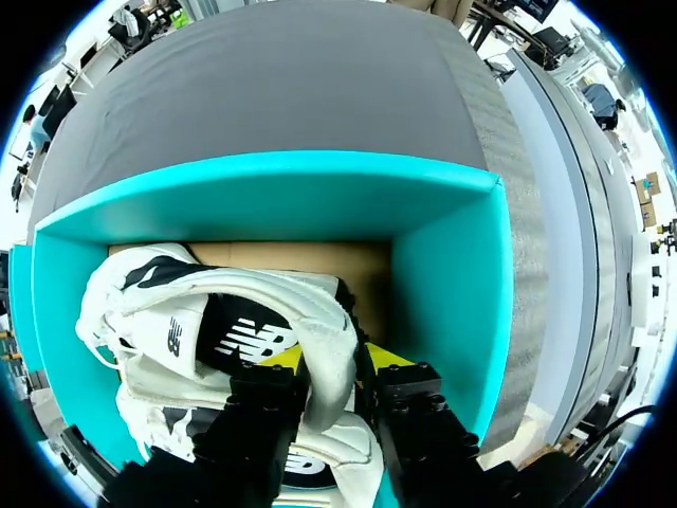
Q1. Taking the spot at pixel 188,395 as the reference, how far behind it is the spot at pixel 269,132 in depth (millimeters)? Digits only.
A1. 108

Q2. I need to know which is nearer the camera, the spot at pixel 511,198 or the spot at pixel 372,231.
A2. spot at pixel 372,231

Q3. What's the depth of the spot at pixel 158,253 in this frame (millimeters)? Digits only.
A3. 146

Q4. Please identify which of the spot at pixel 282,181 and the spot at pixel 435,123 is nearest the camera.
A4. spot at pixel 282,181

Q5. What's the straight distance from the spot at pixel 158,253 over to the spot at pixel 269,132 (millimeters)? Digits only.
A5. 165

